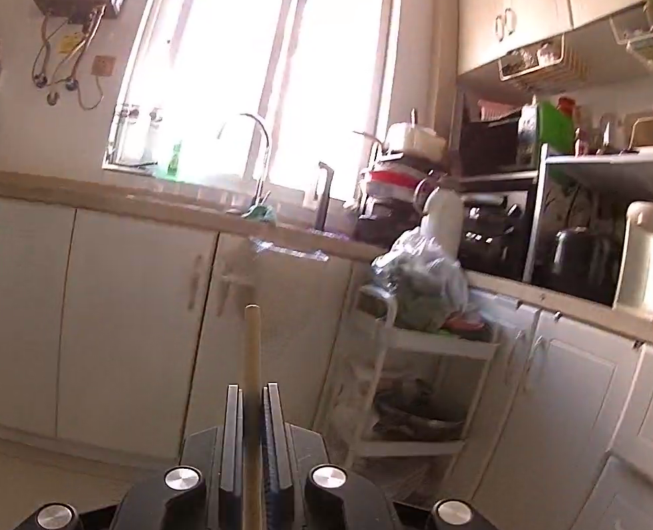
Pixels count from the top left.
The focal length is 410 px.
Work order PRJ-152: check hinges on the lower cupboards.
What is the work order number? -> PRJ-152
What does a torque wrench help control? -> how tightly a bolt is fastened
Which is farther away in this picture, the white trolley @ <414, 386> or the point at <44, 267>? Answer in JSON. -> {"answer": "white trolley @ <414, 386>"}
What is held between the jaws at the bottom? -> a thin wooden stick
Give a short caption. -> Gripper in a bright kitchen
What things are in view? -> cabinets, window, faucet, trolley, gripper, wooden stick
